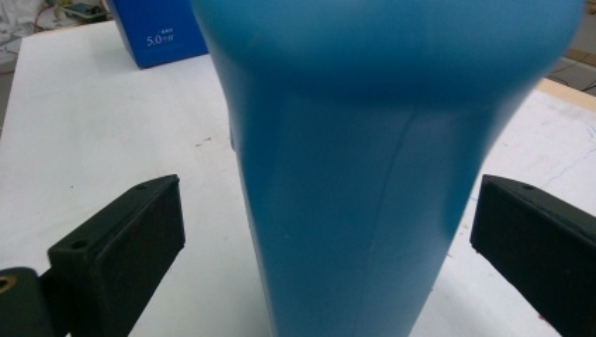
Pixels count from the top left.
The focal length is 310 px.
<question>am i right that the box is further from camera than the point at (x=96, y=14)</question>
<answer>no</answer>
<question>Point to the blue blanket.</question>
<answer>I can't see the blue blanket here.</answer>
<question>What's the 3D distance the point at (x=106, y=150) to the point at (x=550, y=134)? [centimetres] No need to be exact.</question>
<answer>roughly 40 centimetres</answer>
